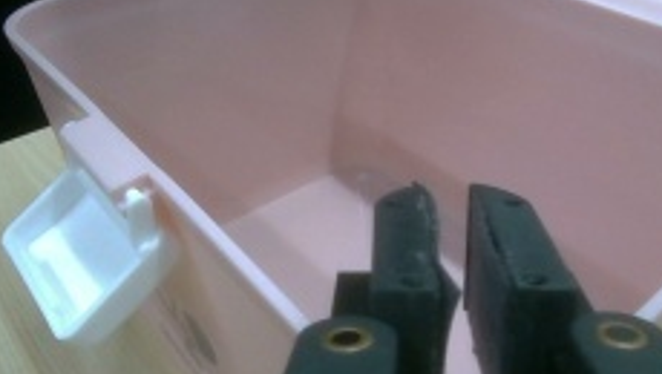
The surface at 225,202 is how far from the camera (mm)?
310mm

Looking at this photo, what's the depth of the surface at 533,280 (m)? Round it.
0.08m

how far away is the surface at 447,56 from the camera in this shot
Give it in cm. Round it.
28cm

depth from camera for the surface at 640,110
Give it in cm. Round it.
22cm

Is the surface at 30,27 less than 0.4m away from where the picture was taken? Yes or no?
yes

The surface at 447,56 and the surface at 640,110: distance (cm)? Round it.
9cm

